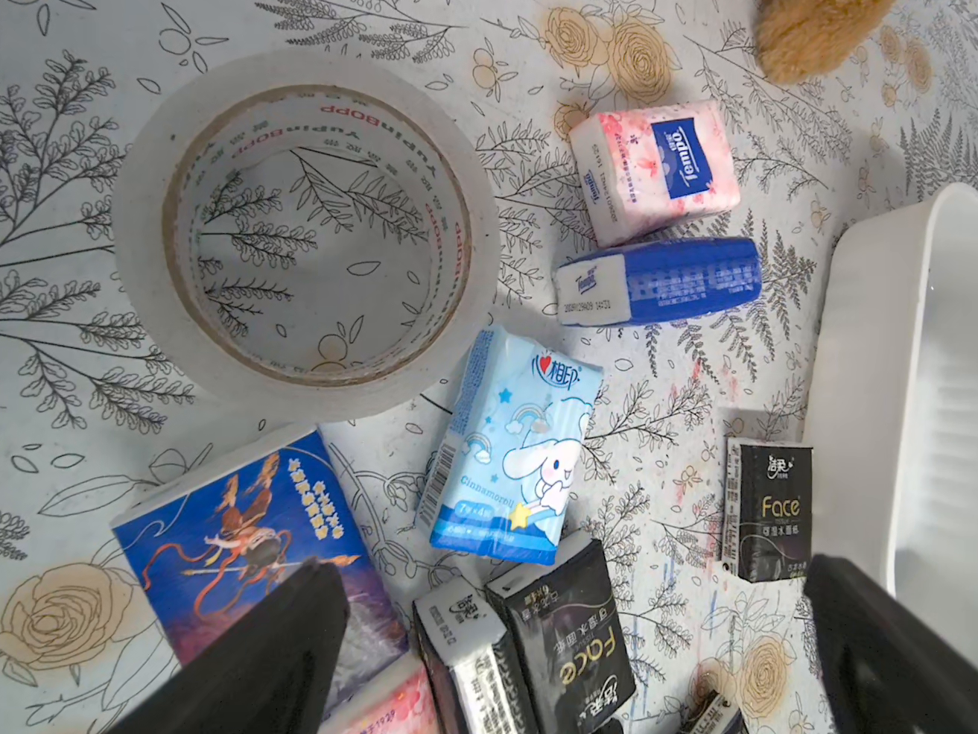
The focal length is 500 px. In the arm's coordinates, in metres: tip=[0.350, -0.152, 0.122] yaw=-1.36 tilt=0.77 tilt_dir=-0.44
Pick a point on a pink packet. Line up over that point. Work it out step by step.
Pink packet: pixel (653, 158)
Where the gripper would land: (427, 479)
Gap right in the image ≈ 0.091 m
Gap up in the image ≈ 0.122 m
Image right, in the arm's axes = (cos(yaw), sin(yaw)) = (cos(-1.36), sin(-1.36)) = (0.209, -0.978)
Image up, in the arm's axes = (-sin(yaw), cos(yaw)) = (0.978, 0.209)
Move = gap right × image right + gap up × image up = 0.091 × (0.209, -0.978) + 0.122 × (0.978, 0.209) = (0.138, -0.064) m
New position = tip + move = (0.350, -0.152) + (0.138, -0.064) = (0.488, -0.216) m
Length of the move = √(0.138² + (-0.064)²) = 0.152 m
Lined up to begin with (within 0.02 m)? 0.152 ≥ 0.02, so no
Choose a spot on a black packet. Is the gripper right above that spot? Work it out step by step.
Black packet: pixel (767, 469)
Where the gripper would land: (427, 479)
Gap right in the image ≈ 0.168 m
Gap up in the image ≈ -0.011 m
Image right, in the arm's axes = (cos(yaw), sin(yaw)) = (cos(-1.36), sin(-1.36)) = (0.209, -0.978)
Image up, in the arm's axes = (-sin(yaw), cos(yaw)) = (0.978, 0.209)
Move = gap right × image right + gap up × image up = 0.168 × (0.209, -0.978) + (-0.011) × (0.978, 0.209) = (0.024, -0.167) m
New position = tip + move = (0.350, -0.152) + (0.024, -0.167) = (0.374, -0.319) m
Length of the move = √(0.024² + (-0.167)²) = 0.169 m
Lined up (within 0.02 m)? 0.169 ≥ 0.02, so no
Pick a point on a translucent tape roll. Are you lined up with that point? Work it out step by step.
Translucent tape roll: pixel (305, 208)
Where the gripper would land: (427, 479)
Gap right in the image ≈ -0.042 m
Gap up in the image ≈ 0.090 m
Image right, in the arm's axes = (cos(yaw), sin(yaw)) = (cos(-1.36), sin(-1.36)) = (0.209, -0.978)
Image up, in the arm's axes = (-sin(yaw), cos(yaw)) = (0.978, 0.209)
Move = gap right × image right + gap up × image up = -0.042 × (0.209, -0.978) + 0.090 × (0.978, 0.209) = (0.079, 0.060) m
New position = tip + move = (0.350, -0.152) + (0.079, 0.060) = (0.429, -0.092) m
Length of the move = √(0.079² + 0.060²) = 0.099 m
Lined up (within 0.02 m)? 0.099 ≥ 0.02, so no
